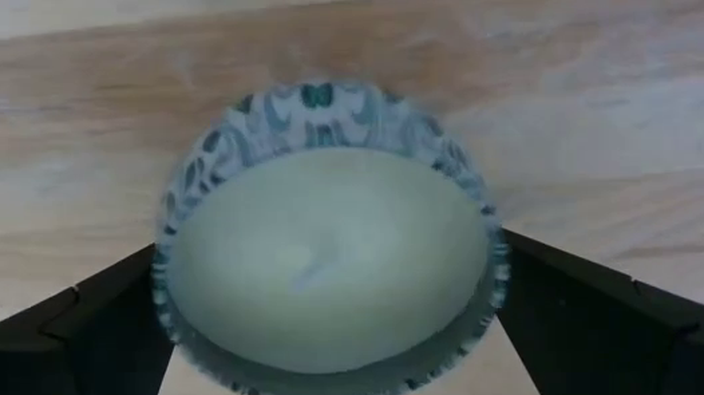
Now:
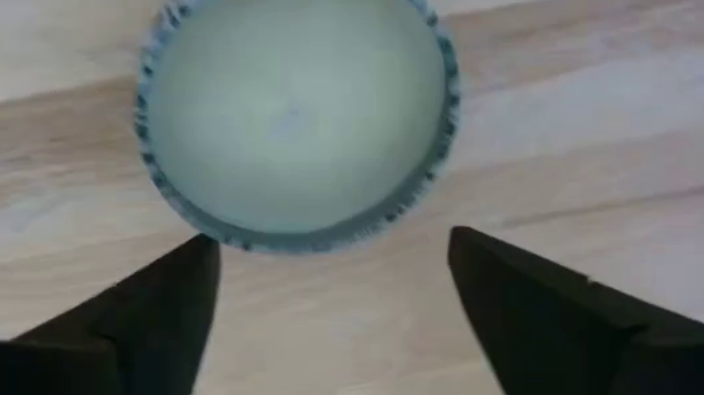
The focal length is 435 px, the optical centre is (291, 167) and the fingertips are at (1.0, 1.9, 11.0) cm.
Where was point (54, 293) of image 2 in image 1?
[67, 273]
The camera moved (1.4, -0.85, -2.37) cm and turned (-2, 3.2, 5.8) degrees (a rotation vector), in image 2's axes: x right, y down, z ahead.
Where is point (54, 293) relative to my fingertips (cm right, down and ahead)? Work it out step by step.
Same point in image 1: (67, 273)
Lens distortion: small
With the camera's turn undone = (67, 273) rotated by (2, -3.2, -5.8) degrees = (49, 284)
Disparity in y = 284 - 293 = -9 px, too small to triangulate
Depth by eye ≈ 14.0 cm
Right of the camera = (x - centre x) * depth / focal length = (54 - 291) * 14.0 / 435 = -7.6 cm
Down from the camera = (y - centre y) * depth / focal length = (293 - 167) * 14.0 / 435 = 4.1 cm
From the fingertips = (right, down, depth) - fingertips = (-7.6, 4.1, 14.0) - (1.0, 1.9, 11.0) = (-8.6, 2.2, 3.0) cm
Between the fingers? no
